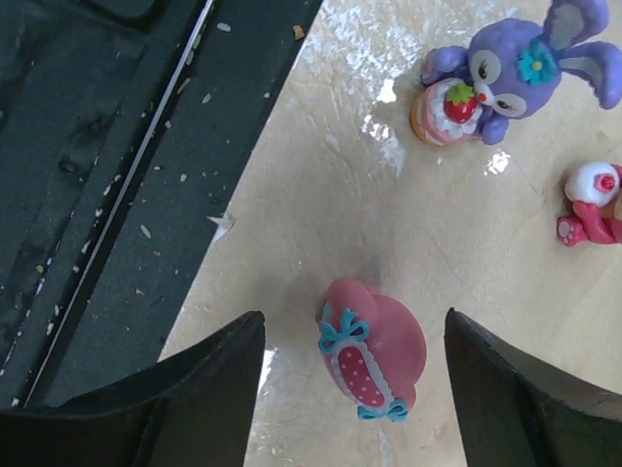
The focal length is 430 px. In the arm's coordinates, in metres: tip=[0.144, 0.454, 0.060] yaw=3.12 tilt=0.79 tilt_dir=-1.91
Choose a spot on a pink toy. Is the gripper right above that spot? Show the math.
Pink toy: at (372, 343)
Going straight down, the gripper lands at: (353, 320)
Offset right in the image ≈ 0.004 m
Offset up in the image ≈ -0.007 m
Image right, in the arm's axes = (cos(yaw), sin(yaw)) = (cos(3.12), sin(3.12)) = (-1.000, 0.022)
Image up, in the arm's axes = (-sin(yaw), cos(yaw)) = (-0.022, -1.000)
Move = offset right × image right + offset up × image up = 0.004 × (-1.000, 0.022) + (-0.007) × (-0.022, -1.000) = (-0.004, 0.007) m
New position = tip + move = (0.144, 0.454) + (-0.004, 0.007) = (0.140, 0.461) m
Distance to move = √((-0.004)² + 0.007²) = 0.008 m
Lined up (within 0.02 m)? 0.008 < 0.02, so yes
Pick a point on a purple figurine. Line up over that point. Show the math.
Purple figurine: at (514, 62)
Going straight down, the gripper lands at: (353, 320)
Offset right in the image ≈ 0.055 m
Offset up in the image ≈ 0.089 m
Image right, in the arm's axes = (cos(yaw), sin(yaw)) = (cos(3.12), sin(3.12)) = (-1.000, 0.022)
Image up, in the arm's axes = (-sin(yaw), cos(yaw)) = (-0.022, -1.000)
Move = offset right × image right + offset up × image up = 0.055 × (-1.000, 0.022) + 0.089 × (-0.022, -1.000) = (-0.057, -0.088) m
New position = tip + move = (0.144, 0.454) + (-0.057, -0.088) = (0.087, 0.366) m
Distance to move = √((-0.057)² + (-0.088)²) = 0.105 m
Already lined up (within 0.02 m)? 0.105 ≥ 0.02, so no
